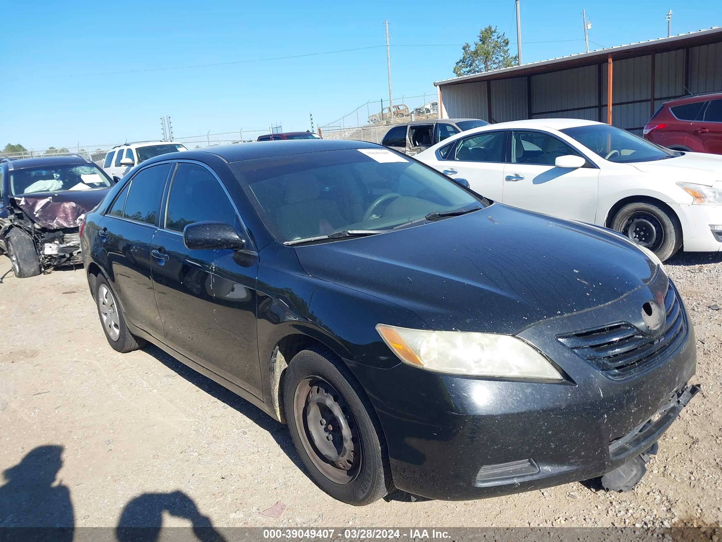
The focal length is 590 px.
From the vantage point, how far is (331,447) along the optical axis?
2781mm

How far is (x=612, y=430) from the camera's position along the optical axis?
2303mm

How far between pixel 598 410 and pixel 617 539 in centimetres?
62

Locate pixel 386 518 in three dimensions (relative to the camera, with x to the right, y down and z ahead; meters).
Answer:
(0.12, 1.14, 2.72)

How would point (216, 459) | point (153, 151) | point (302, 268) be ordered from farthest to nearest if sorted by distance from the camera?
1. point (153, 151)
2. point (216, 459)
3. point (302, 268)

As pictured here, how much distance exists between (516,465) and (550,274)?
2.74ft

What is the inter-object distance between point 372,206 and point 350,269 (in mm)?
941

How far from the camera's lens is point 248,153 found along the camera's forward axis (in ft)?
12.5

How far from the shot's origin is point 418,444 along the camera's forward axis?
2.30m

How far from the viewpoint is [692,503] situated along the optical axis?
259cm

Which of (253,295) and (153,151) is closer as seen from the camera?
(253,295)

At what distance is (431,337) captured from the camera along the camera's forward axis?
229 centimetres

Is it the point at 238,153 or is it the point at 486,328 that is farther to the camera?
the point at 238,153

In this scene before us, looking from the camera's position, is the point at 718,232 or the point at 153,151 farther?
the point at 153,151

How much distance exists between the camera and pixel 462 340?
2270 millimetres

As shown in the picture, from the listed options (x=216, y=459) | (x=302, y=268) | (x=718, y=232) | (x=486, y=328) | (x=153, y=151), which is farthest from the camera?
(x=153, y=151)

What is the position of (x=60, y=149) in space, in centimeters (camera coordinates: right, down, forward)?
(-1991, -804, 3900)

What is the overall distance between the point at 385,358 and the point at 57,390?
3.35m

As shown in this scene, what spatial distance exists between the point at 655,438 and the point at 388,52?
46.8 meters

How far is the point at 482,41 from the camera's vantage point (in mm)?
49906

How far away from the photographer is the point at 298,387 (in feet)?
9.37

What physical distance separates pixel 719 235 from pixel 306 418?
4.82 meters

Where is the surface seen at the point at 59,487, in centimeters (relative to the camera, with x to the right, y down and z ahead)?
(-167, 120, 325)
